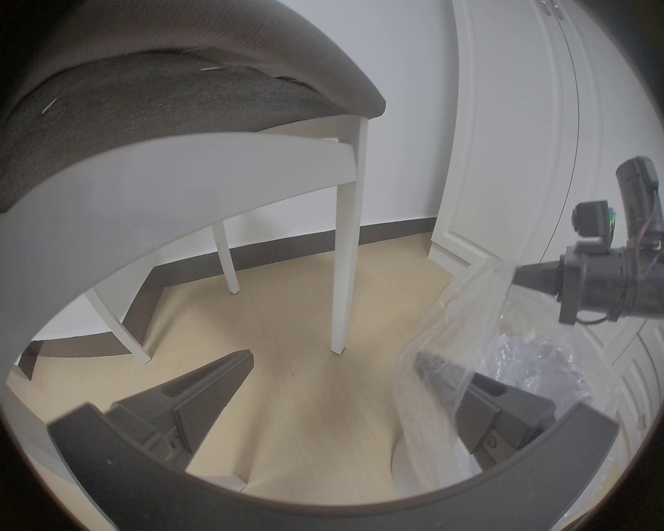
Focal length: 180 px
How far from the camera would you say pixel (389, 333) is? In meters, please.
It's 0.423 m away.
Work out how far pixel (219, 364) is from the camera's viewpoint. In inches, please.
2.7 in.
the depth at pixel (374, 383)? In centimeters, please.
It's roughly 31.8 cm from the lens.
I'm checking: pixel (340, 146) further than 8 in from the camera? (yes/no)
no
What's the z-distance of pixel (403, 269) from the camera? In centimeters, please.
Looks like 66.2 cm.
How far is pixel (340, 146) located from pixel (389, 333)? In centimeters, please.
42.0 cm or so.
